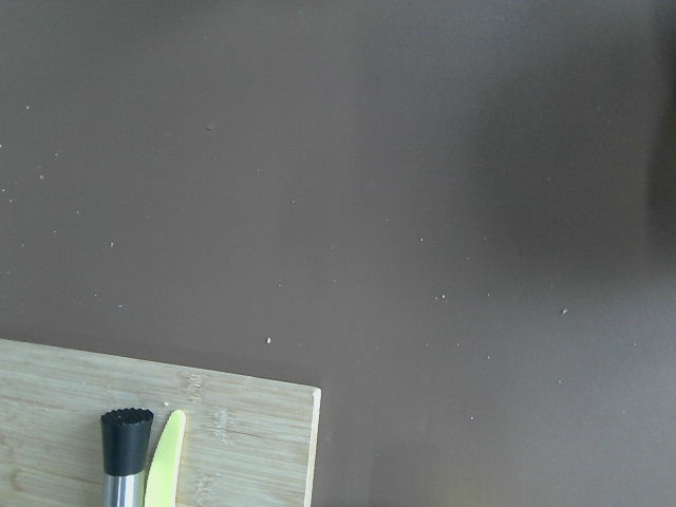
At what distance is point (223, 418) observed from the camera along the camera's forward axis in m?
0.327

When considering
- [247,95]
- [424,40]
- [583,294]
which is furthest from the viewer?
[247,95]

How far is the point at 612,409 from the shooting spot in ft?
0.968

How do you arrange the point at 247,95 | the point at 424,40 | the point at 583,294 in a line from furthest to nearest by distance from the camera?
the point at 247,95, the point at 424,40, the point at 583,294

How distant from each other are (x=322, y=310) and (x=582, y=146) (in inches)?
7.77

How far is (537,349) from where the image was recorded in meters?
0.306

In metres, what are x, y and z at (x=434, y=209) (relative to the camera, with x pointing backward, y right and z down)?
(-0.323, 0.063, -0.028)

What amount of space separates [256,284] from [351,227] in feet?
0.258

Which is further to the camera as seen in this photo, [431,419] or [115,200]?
[115,200]

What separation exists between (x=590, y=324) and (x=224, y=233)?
0.250 m

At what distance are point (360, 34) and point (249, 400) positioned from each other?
261 mm

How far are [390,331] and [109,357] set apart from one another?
0.660 feet

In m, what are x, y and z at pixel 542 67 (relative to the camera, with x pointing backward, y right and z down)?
(-0.313, 0.130, -0.119)

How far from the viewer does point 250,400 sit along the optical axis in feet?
1.065

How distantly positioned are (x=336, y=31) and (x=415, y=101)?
77mm

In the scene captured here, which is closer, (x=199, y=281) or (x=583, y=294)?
(x=583, y=294)

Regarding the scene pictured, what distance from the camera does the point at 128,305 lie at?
14.35 inches

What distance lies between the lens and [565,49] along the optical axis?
31.1cm

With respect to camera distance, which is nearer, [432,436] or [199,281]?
[432,436]

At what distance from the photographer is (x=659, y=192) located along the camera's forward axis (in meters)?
0.296

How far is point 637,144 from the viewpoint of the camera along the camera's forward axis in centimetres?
30.0

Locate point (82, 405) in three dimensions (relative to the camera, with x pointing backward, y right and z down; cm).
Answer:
(-34.9, -18.3, 11.0)

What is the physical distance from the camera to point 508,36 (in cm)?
31.9
